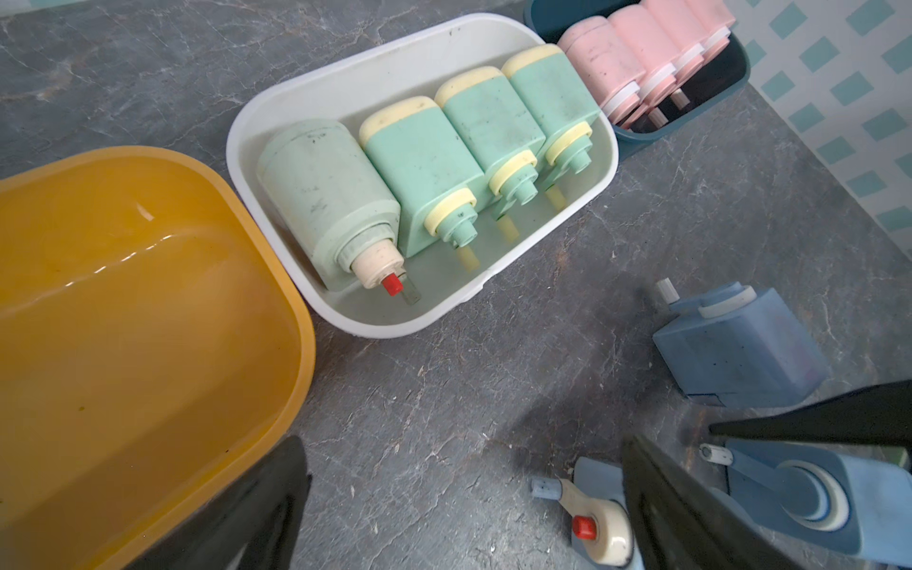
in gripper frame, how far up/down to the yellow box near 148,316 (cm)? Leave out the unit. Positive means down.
+2.0

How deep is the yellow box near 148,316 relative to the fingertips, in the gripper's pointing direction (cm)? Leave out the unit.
10.0

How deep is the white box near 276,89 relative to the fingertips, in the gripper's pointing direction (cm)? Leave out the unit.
15.7

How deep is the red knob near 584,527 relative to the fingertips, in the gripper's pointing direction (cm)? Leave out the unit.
2.7

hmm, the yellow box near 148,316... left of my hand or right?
left

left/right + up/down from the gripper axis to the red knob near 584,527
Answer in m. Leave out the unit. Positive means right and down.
[+0.062, +0.090]

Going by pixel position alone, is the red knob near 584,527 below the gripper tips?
yes

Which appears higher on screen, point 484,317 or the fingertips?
point 484,317

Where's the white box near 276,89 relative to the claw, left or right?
left

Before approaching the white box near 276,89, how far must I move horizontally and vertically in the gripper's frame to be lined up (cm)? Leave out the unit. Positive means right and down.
[-11.1, -9.5]

